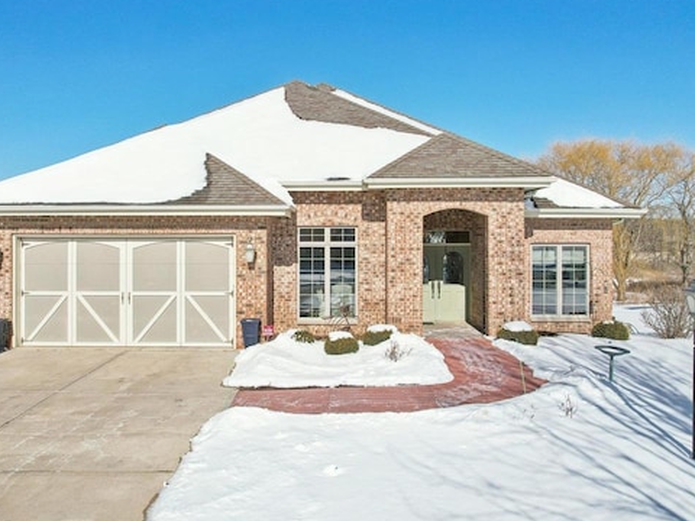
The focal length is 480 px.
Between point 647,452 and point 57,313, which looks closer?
point 647,452

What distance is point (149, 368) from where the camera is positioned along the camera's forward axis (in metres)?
8.81

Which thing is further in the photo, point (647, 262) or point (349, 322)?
point (647, 262)

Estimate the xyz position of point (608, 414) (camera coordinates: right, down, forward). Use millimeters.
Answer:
(3304, 1949, 6399)

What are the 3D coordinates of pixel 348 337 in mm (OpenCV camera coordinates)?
(-5, 1553, 9737)

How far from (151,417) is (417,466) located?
3630mm

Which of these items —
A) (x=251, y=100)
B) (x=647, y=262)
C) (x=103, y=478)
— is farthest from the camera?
(x=647, y=262)

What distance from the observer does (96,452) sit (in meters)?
5.29

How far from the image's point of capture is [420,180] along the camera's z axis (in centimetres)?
1041

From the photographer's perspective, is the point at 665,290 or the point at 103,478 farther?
the point at 665,290

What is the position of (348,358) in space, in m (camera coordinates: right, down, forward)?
(-0.01, 1.86, 9.26)

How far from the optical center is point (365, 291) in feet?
37.7

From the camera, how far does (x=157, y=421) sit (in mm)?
6203

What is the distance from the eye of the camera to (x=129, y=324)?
407 inches

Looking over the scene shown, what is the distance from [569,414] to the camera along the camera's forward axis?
20.7ft

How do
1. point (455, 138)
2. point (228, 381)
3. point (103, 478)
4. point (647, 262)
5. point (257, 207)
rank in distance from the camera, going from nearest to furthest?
point (103, 478)
point (228, 381)
point (257, 207)
point (455, 138)
point (647, 262)

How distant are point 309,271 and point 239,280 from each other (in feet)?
6.03

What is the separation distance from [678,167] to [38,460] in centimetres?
3874

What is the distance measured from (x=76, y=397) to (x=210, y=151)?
7.30m

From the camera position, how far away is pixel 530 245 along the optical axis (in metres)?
12.5

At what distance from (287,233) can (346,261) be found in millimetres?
1576

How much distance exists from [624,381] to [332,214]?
6578 millimetres

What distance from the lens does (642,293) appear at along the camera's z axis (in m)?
29.6
